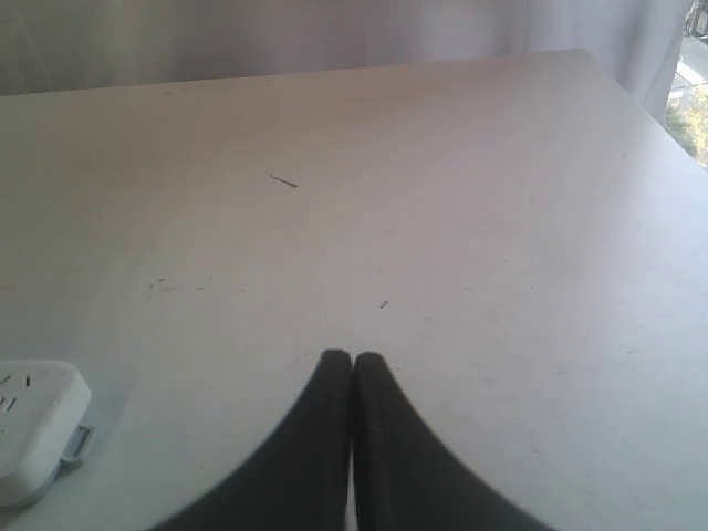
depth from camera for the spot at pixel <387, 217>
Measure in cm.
40.6 centimetres.
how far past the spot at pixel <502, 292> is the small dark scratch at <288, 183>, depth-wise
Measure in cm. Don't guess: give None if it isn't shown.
12.8 centimetres.
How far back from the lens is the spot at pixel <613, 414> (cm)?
26.2 centimetres.
